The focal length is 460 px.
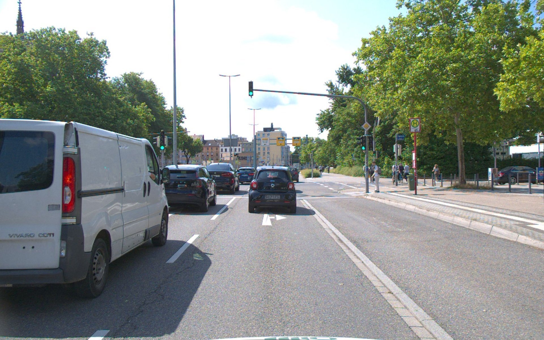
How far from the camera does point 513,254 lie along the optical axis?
736cm

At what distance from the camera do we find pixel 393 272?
21.9 ft

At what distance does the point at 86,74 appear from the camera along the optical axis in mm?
52483

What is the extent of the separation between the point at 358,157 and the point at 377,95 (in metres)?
41.2

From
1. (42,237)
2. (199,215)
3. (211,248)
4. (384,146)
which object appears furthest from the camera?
(384,146)

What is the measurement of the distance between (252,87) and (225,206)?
11.5 m

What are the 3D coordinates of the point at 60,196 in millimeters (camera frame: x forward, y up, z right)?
(4472, -270, -2110)

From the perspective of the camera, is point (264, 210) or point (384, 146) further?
point (384, 146)

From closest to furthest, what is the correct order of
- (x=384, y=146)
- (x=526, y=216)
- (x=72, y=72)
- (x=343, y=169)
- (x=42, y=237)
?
1. (x=42, y=237)
2. (x=526, y=216)
3. (x=72, y=72)
4. (x=384, y=146)
5. (x=343, y=169)

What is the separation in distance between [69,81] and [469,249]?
1946 inches

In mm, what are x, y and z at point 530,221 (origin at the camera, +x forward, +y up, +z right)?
(9716, -1099, 5390)

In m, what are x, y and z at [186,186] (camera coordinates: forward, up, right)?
(14.45, -0.57, -2.84)

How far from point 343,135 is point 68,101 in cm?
3875

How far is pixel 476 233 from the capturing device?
9658mm

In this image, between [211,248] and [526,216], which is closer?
[211,248]

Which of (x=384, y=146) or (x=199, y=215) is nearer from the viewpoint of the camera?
(x=199, y=215)

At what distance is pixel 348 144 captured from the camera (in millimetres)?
67708

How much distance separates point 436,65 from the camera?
2398 cm

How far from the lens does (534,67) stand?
12942 mm

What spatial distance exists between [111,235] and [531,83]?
1336 centimetres

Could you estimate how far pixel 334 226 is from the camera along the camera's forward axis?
37.8 ft

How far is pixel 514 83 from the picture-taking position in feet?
50.1

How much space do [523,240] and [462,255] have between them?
77.4 inches
